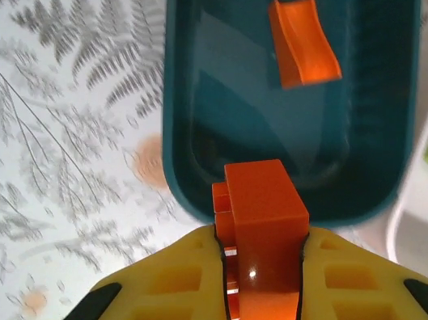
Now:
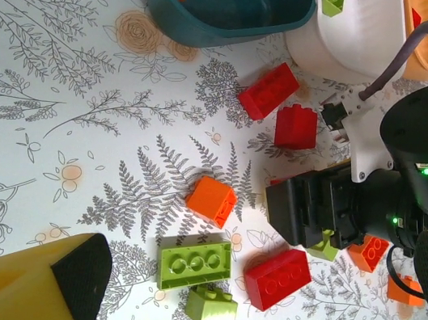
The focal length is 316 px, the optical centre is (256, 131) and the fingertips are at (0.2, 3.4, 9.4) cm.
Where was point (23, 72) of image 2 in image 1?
[24, 189]
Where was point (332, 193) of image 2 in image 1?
out of view
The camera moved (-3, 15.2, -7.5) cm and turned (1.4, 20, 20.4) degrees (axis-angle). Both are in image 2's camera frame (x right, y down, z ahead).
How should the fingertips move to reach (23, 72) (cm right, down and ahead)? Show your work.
Same point in image 1: (24, 189)
Lens distortion: small
Corrected for the turn = (24, 189) rotated by (-1.4, -20, -20.4) degrees = (-157, 359)
Shift in y = 359 − 72 = 287 px
Pixels from centre = 359 − 131 = 228 px
Depth = (focal length × move down − pixels from centre × move ahead) / shift = (316 × 15.2 − 228 × (-7.5)) / 287 = (4803.2 − (-1710)) / 287 = 6513.2 / 287 = 22.7 cm
Right of the camera ≈ -17.0 cm
Down from the camera ≈ -4.3 cm
From the fingertips = (right, down, depth) − fingertips = (-17.0, -4.3, 22.7) − (0.2, 3.4, 9.4) = (-17.2, -7.7, 13.3) cm
Between the fingers? no
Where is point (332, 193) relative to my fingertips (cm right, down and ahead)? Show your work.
Same point in image 1: out of view, so can't triangulate
Depth by eye ≈ 24.2 cm
Right of the camera = (x − centre x) × depth / focal length = (332 − 256) × 24.2 / 316 = 5.8 cm
Down from the camera = (y − centre y) × depth / focal length = (193 − 131) × 24.2 / 316 = 4.7 cm
From the fingertips = (right, down, depth) − fingertips = (5.8, 4.7, 24.2) − (0.2, 3.4, 9.4) = (5.6, 1.3, 14.8) cm
Between the fingers? no
